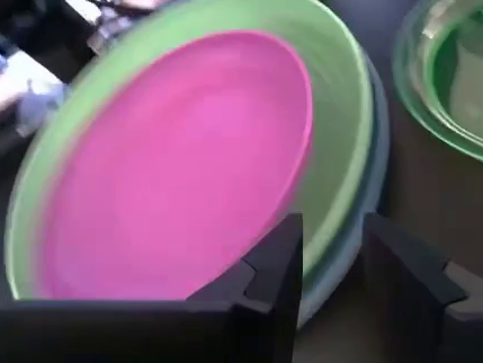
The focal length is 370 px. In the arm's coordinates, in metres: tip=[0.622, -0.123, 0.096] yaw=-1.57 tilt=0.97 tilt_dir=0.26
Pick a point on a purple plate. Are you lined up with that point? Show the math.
Purple plate: pixel (182, 160)
Where the gripper would land if lowered straight down: (381, 294)
Error right in the image ≈ -0.118 m
Error up in the image ≈ 0.092 m
Image right, in the arm's axes = (cos(yaw), sin(yaw)) = (cos(-1.57), sin(-1.57)) = (0.001, -1.000)
Image up, in the arm's axes = (-sin(yaw), cos(yaw)) = (1.000, 0.001)
Move = error right · image right + error up · image up = -0.118 · (0.001, -1.000) + 0.092 · (1.000, 0.001) = (0.092, 0.118) m
Target = tip + move = (0.622, -0.123) + (0.092, 0.118) = (0.714, -0.005) m
Length of the move = √(0.092² + 0.118²) = 0.150 m
Lined up (within 0.02 m)? 0.150 ≥ 0.02, so no
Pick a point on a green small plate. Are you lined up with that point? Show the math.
Green small plate: pixel (337, 126)
Where the gripper would land if lowered straight down: (381, 294)
Error right in the image ≈ -0.008 m
Error up in the image ≈ 0.080 m
Image right, in the arm's axes = (cos(yaw), sin(yaw)) = (cos(-1.57), sin(-1.57)) = (0.001, -1.000)
Image up, in the arm's axes = (-sin(yaw), cos(yaw)) = (1.000, 0.001)
Move = error right · image right + error up · image up = -0.008 · (0.001, -1.000) + 0.080 · (1.000, 0.001) = (0.080, 0.008) m
Target = tip + move = (0.622, -0.123) + (0.080, 0.008) = (0.702, -0.115) m
Length of the move = √(0.080² + 0.008²) = 0.080 m
Lined up (within 0.02 m)? 0.080 ≥ 0.02, so no
